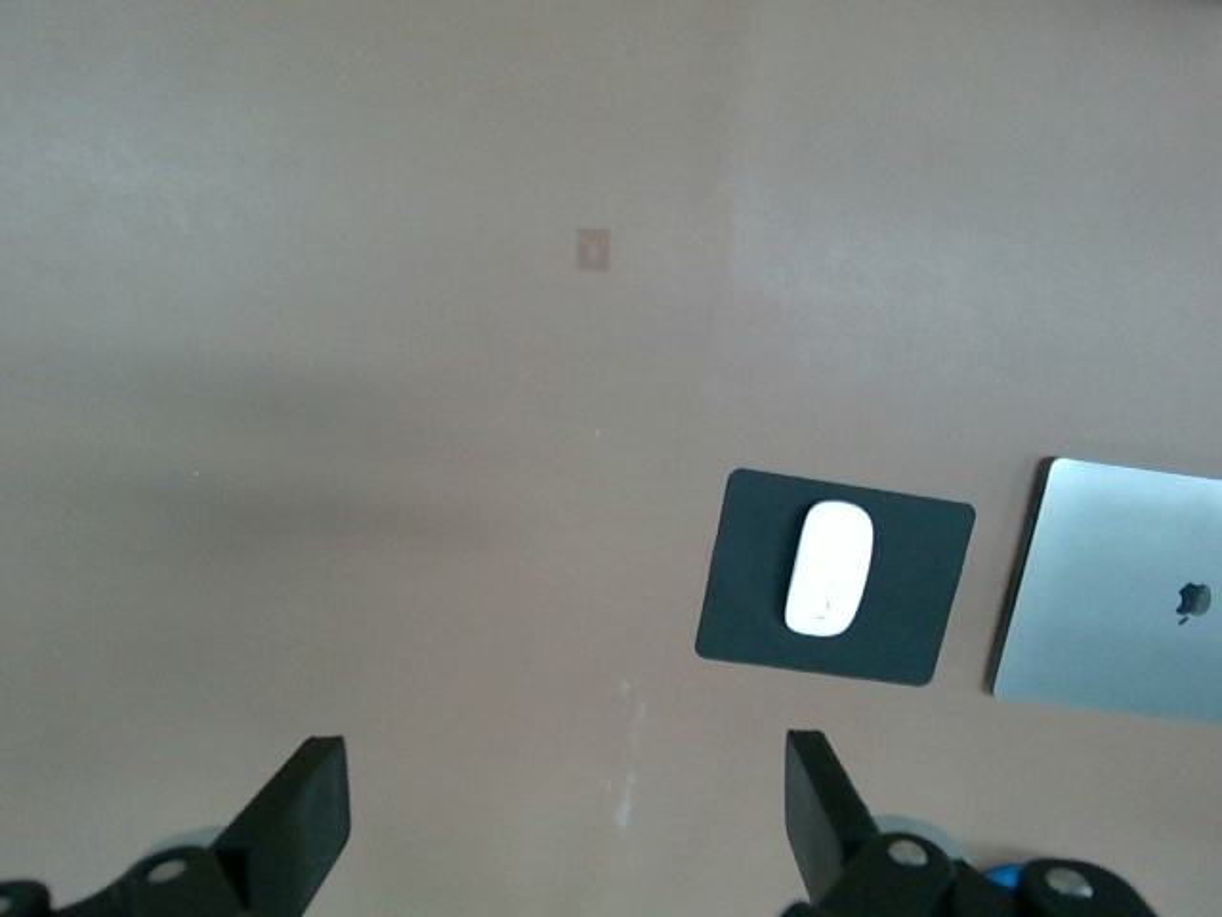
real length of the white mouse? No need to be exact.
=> Approximately 4 in
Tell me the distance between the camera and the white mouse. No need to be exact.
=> Approximately 23 in
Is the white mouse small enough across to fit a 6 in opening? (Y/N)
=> Y
